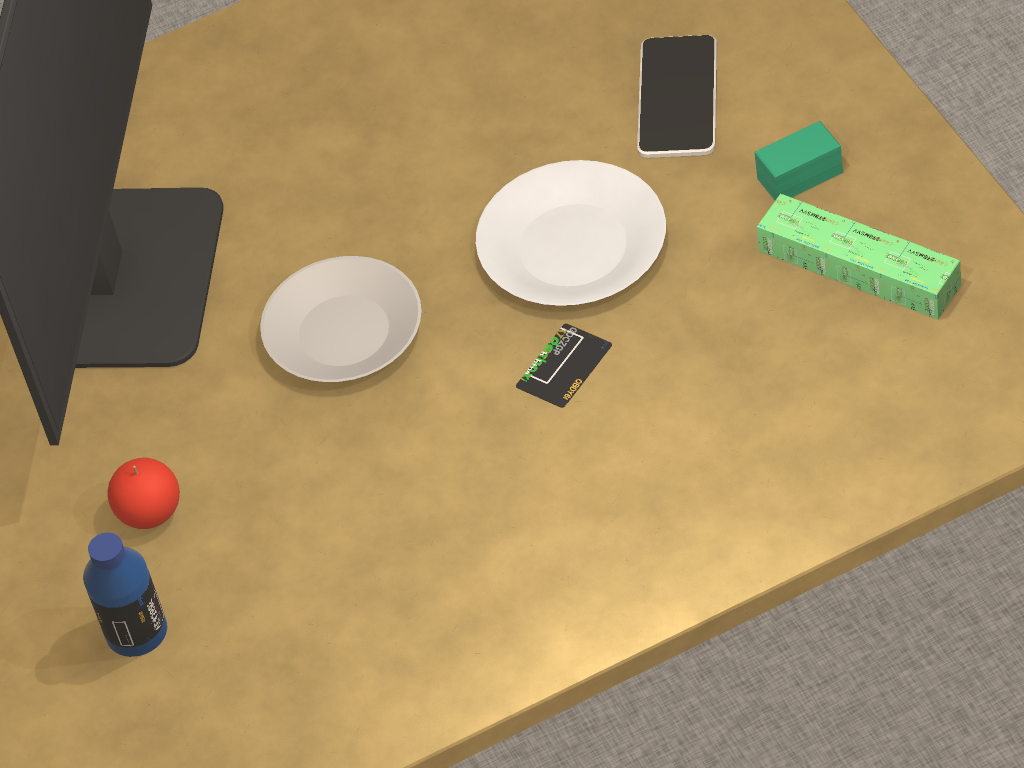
The width across the plate at pixel (570,232) works out to 0.2 m.
The z-distance from the camera to the card at pixel (564,365) is 3.2 m.
The straight-line distance between the card at pixel (564,365) and the block at pixel (799,161) is 0.3 m.
The real-world distance between the plate at pixel (570,232) and the monitor at pixel (69,217) is approximately 0.5 m.
